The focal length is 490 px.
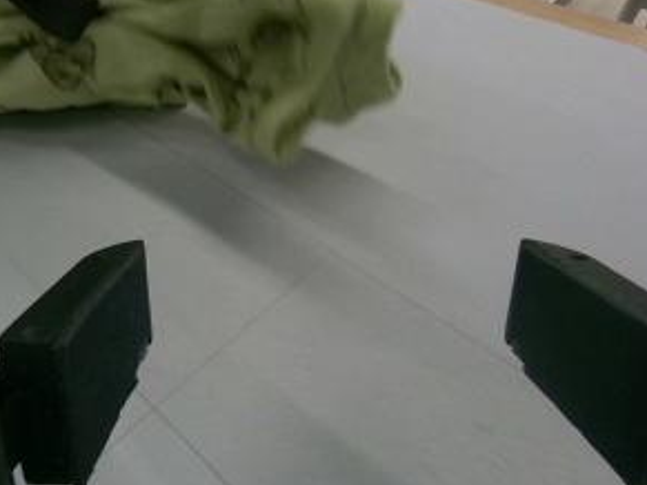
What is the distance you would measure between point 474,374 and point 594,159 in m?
0.156

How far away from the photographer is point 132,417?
15.0 centimetres

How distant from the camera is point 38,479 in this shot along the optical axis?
2.59 inches

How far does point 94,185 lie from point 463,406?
18.4 centimetres

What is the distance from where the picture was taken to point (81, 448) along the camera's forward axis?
2.61 inches

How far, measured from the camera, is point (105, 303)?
7.4 centimetres

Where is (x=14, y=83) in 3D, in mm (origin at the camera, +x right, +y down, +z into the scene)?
(-145, -75, 213)

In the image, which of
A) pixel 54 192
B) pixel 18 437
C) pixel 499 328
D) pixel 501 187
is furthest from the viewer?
pixel 501 187

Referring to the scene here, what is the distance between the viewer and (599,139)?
27.6 centimetres

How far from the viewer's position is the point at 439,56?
0.331 m

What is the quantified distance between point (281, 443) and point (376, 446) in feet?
0.097

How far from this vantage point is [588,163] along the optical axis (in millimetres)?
261

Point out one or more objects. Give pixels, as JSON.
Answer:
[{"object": "cloth", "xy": [147, 41]}]

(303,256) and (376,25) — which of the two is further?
(303,256)

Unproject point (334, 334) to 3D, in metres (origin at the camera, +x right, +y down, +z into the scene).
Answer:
(0.004, 0.034, 0.177)

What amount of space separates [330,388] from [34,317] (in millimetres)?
112

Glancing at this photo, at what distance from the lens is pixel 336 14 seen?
17.3cm

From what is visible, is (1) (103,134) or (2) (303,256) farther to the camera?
(1) (103,134)
